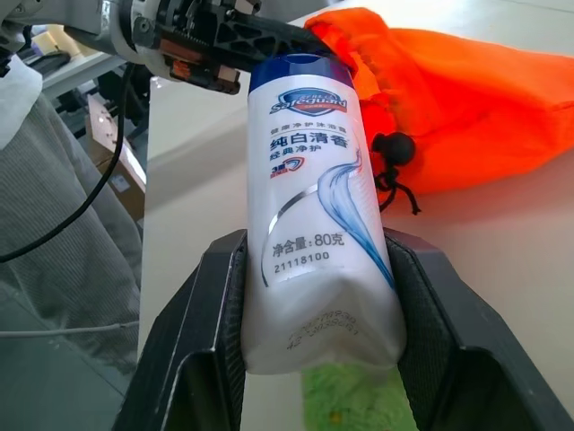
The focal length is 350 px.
Edge to edge, the white tube spans 32 mm.
The white tube has a depth from the camera of 76 mm.
